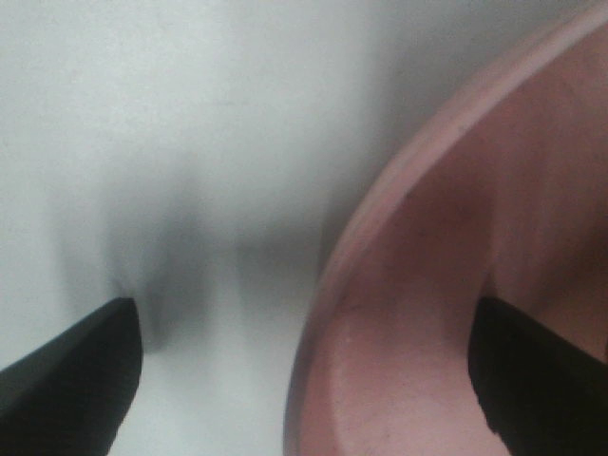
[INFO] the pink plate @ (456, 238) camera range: 4.5 inches
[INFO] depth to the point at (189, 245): 4.7 inches
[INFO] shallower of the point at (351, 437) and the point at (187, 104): the point at (187, 104)
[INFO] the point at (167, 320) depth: 4.9 inches
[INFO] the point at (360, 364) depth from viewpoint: 4.8 inches
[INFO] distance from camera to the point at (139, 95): 4.2 inches
